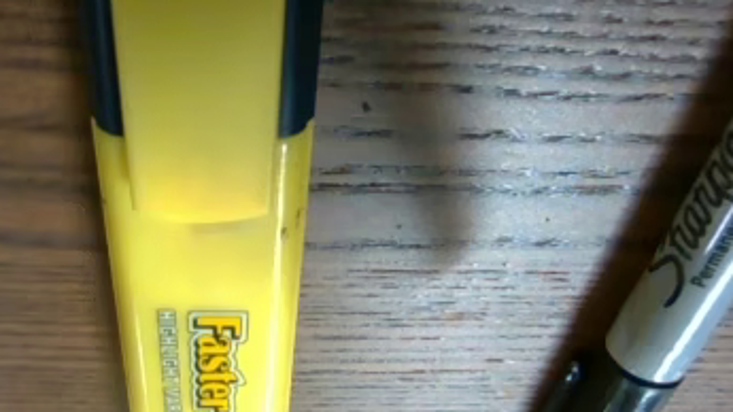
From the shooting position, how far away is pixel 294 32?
0.215ft

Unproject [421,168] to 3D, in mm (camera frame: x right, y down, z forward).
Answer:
(7, -5, 96)

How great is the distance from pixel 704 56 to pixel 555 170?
2.2cm

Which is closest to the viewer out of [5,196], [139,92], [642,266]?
[139,92]

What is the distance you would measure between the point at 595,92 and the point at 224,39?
0.052 m

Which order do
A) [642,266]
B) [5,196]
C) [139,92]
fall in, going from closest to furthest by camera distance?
[139,92]
[5,196]
[642,266]

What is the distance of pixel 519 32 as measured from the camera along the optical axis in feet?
0.282

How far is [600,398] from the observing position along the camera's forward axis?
122 millimetres

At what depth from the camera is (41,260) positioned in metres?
0.096

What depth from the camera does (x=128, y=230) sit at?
0.254 ft

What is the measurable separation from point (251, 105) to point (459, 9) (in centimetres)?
2.9

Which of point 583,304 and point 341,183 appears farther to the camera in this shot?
point 583,304

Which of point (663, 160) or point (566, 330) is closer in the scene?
point (663, 160)

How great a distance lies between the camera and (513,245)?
0.108 metres

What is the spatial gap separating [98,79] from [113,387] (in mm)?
69

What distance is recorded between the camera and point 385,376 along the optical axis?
124mm

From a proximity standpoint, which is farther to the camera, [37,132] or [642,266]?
[642,266]

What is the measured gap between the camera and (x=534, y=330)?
4.79 inches

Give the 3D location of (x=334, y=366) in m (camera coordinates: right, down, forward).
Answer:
(-0.006, 0.028, 0.120)

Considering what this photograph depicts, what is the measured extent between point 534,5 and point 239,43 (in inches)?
1.49

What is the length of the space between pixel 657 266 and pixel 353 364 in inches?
1.95

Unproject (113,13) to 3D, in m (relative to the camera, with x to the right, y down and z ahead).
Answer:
(-0.023, -0.018, 0.061)

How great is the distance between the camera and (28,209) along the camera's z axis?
90mm
